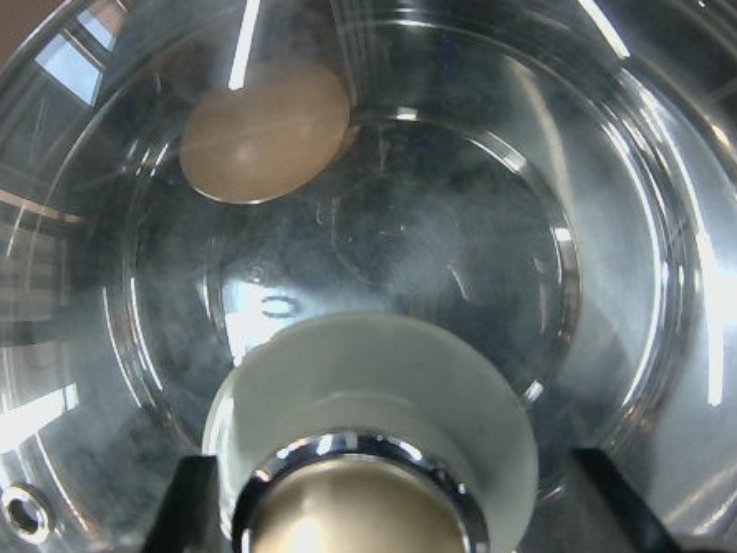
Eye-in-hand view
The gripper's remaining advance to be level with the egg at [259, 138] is 4 in.
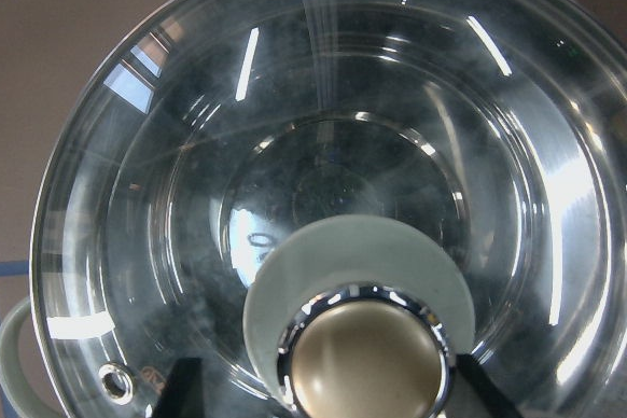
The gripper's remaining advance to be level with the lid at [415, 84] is 4 in.
